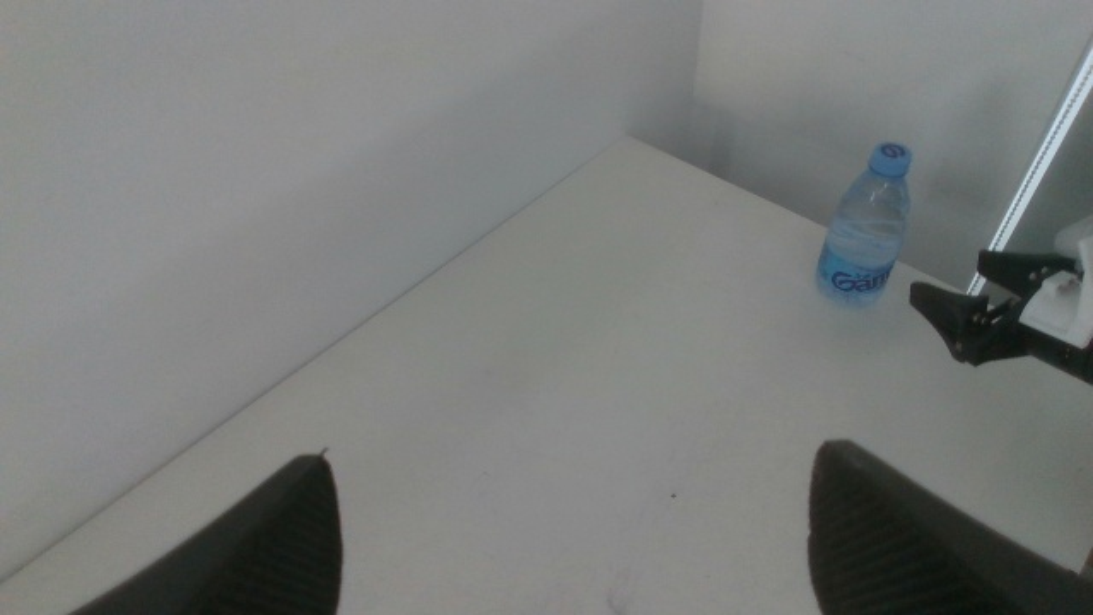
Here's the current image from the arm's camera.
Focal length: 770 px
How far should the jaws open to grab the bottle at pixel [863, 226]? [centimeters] Something like 6.0 centimeters.
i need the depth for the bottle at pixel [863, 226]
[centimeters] Looks like 67.1 centimeters.
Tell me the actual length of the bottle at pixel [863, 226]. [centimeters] About 15.1 centimeters, I think.
